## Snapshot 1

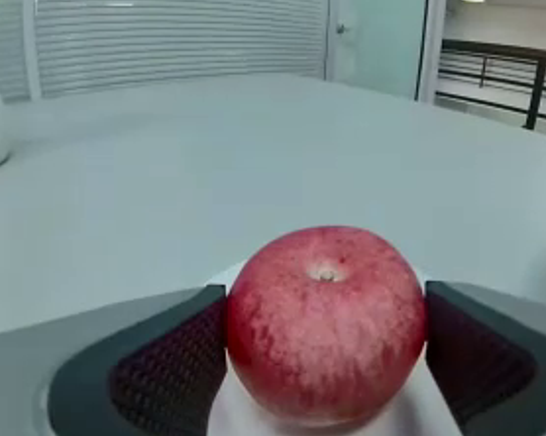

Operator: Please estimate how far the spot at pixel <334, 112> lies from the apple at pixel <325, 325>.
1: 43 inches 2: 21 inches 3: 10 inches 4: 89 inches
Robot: 2
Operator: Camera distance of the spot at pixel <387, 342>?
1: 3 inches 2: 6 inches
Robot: 1
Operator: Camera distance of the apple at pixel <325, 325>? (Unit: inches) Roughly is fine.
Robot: 3 inches.
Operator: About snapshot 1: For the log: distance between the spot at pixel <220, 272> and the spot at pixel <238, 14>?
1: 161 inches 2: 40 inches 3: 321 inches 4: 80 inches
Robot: 2
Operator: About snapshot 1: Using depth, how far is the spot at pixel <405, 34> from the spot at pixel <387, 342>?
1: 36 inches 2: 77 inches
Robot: 2
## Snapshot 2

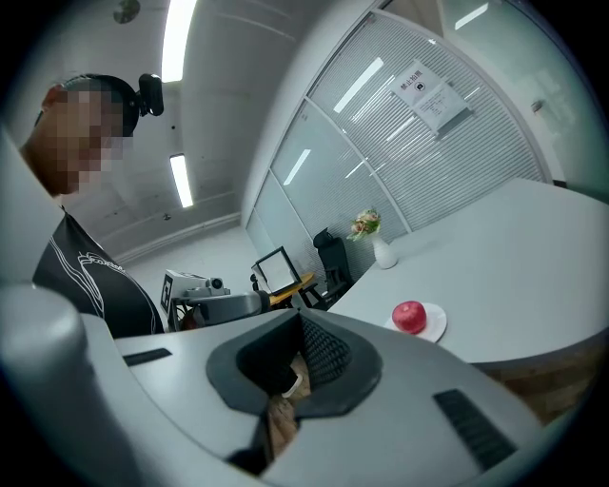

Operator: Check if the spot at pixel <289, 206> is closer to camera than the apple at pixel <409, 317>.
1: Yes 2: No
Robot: 2
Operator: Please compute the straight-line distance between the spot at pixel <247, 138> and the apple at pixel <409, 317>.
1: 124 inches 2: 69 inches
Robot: 1
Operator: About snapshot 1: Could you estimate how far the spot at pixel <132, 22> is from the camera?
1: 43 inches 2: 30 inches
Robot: 2
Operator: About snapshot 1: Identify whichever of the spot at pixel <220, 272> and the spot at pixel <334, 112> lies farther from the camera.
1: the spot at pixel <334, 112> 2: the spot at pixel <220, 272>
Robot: 1
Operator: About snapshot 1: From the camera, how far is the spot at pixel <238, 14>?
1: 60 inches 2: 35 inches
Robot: 2
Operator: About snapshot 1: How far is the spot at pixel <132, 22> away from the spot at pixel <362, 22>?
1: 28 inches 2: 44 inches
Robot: 2
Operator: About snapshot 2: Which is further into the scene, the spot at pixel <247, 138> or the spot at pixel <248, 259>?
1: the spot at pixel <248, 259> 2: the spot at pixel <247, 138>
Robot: 1
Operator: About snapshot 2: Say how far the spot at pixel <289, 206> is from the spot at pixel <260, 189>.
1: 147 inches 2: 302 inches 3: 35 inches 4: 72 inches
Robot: 3
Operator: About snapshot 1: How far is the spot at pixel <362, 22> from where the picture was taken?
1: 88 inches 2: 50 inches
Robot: 2
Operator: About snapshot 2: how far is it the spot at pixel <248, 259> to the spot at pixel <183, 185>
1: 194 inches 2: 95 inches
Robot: 2
